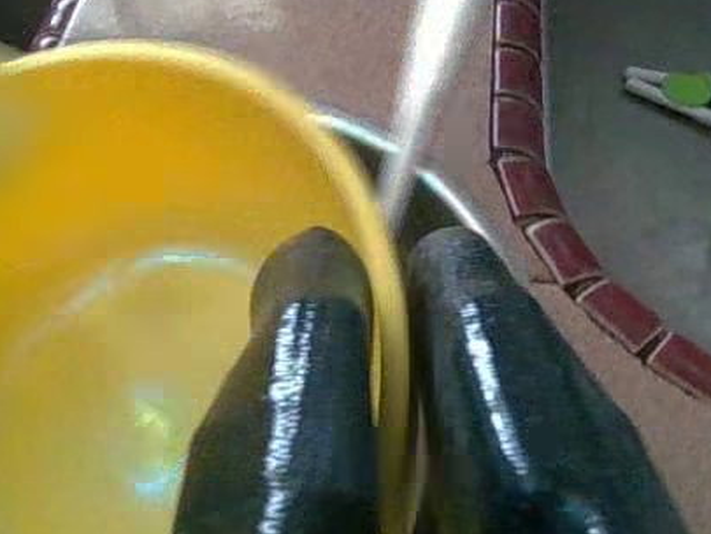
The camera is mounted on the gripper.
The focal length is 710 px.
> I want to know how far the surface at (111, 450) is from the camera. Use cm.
The camera sees the surface at (111, 450) at a depth of 15 centimeters.
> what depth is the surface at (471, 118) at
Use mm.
The distance from the camera to the surface at (471, 118) is 198 millimeters.
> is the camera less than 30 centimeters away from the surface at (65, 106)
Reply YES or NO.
YES
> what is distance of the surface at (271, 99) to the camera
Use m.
In camera coordinates, the surface at (271, 99) has a depth of 0.11 meters.
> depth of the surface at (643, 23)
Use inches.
The distance between the lens and the surface at (643, 23) is 16 inches.
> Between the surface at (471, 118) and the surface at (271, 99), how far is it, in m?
Taking depth into account, the surface at (271, 99) and the surface at (471, 118) are 0.10 meters apart.
